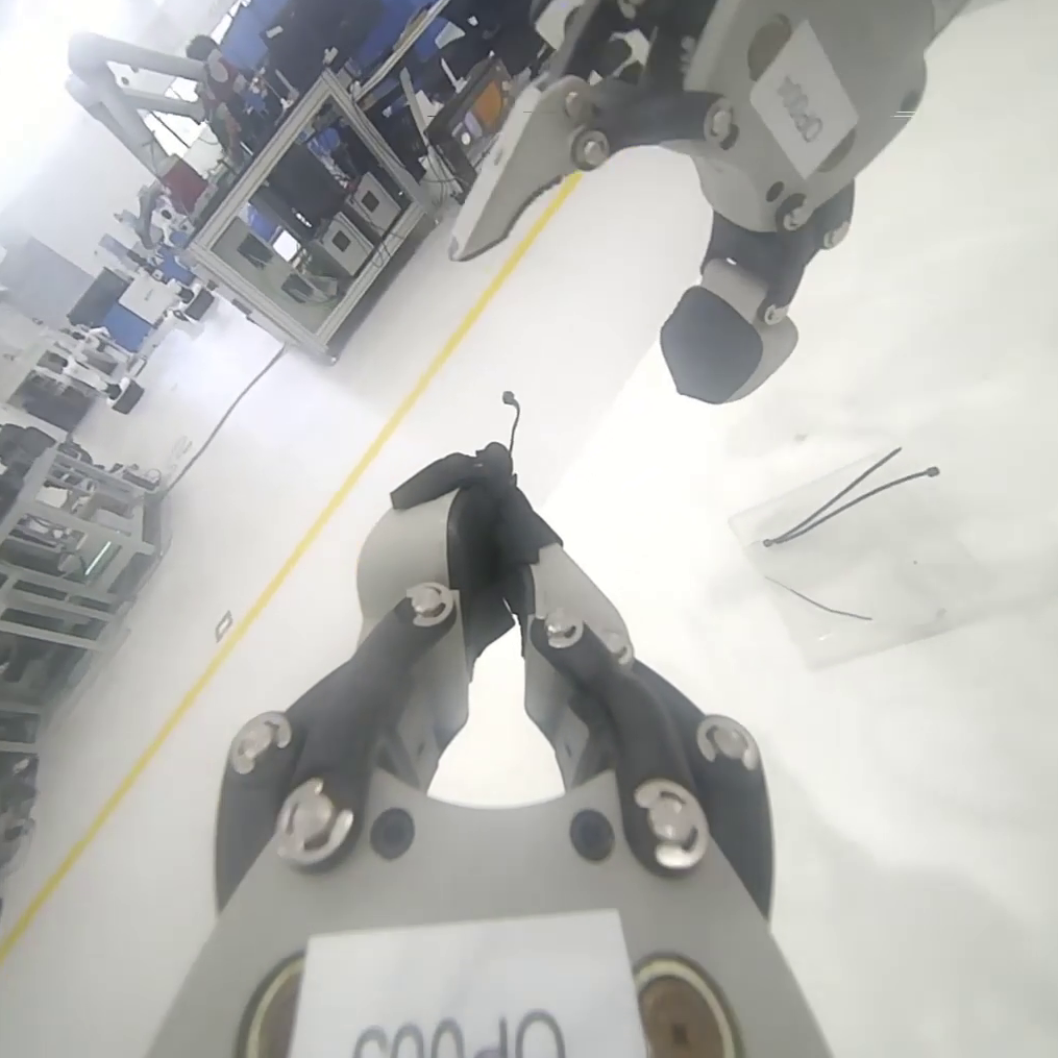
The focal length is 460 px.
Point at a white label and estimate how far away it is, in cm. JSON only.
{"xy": [535, 987], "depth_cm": 4.8}
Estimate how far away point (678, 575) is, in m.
0.364
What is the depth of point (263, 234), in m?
2.815
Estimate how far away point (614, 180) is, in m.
1.974
